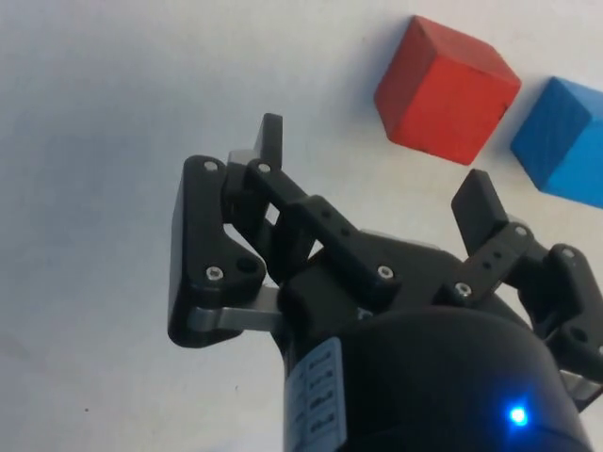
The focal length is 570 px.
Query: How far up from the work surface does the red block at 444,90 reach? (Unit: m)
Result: Approximately 0.052 m.
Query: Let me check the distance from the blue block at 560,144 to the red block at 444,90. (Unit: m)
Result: Approximately 0.082 m.
